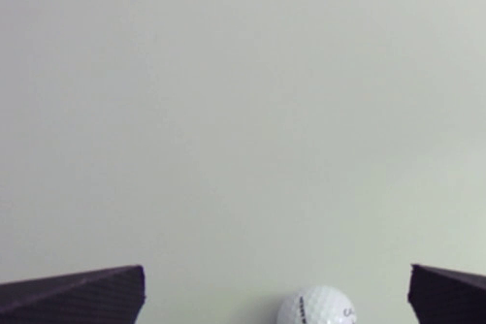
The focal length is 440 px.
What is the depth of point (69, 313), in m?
0.07
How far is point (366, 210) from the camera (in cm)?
28.0
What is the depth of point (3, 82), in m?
0.31
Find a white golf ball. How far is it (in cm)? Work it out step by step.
Pixel: (316, 321)
Endpoints: (277, 323), (356, 323)
Apparent size = 356 − 277 = 79 px
Actual size ≈ 4.1 cm
Depth = focal length × actual size ÷ apparent size = 440 × 4.1 ÷ 79 = 22.8 cm
